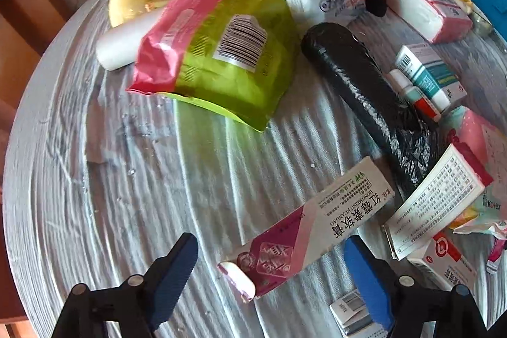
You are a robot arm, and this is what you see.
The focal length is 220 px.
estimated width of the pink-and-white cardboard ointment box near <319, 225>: 0.028 m.
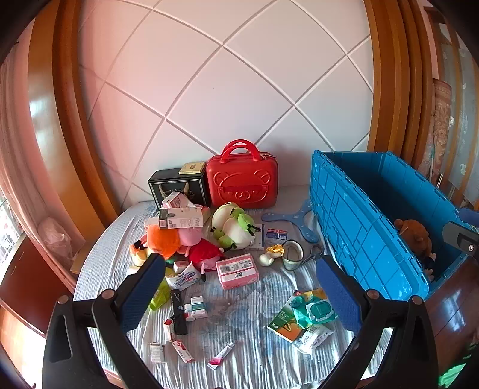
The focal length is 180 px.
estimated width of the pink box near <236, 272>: 0.118 m.
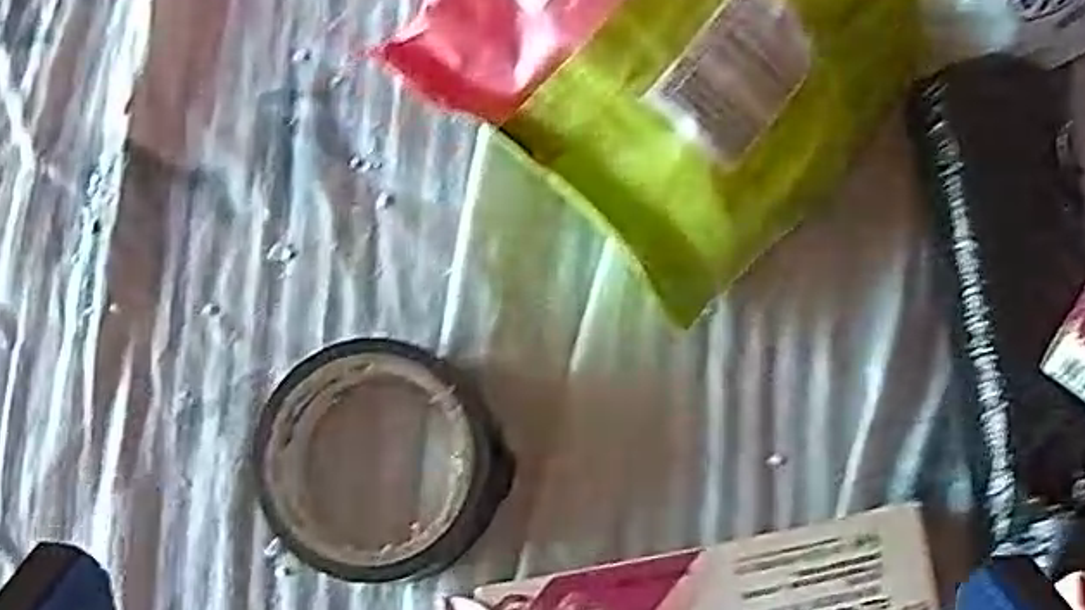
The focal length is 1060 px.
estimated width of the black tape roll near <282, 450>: 0.057 m.
